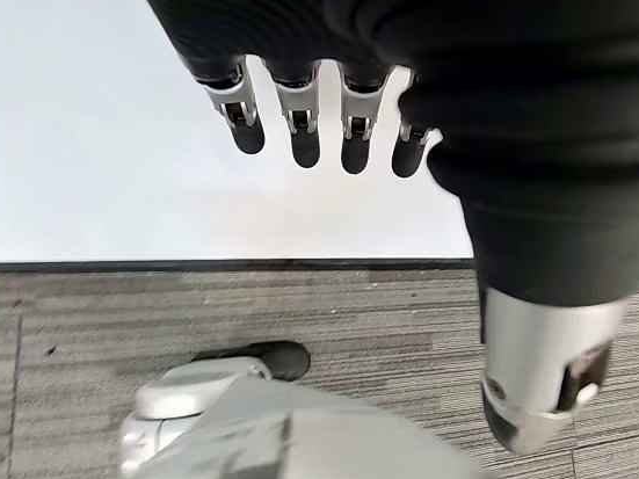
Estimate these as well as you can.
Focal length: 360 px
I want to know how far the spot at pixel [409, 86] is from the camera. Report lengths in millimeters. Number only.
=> 63
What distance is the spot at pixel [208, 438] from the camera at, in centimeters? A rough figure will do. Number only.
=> 14
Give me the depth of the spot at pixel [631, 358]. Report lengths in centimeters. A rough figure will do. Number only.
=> 70
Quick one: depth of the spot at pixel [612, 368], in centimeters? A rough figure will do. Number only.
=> 68
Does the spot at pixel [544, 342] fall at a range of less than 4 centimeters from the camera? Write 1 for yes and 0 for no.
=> 0
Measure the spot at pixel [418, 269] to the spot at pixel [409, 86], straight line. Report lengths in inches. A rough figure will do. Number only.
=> 24
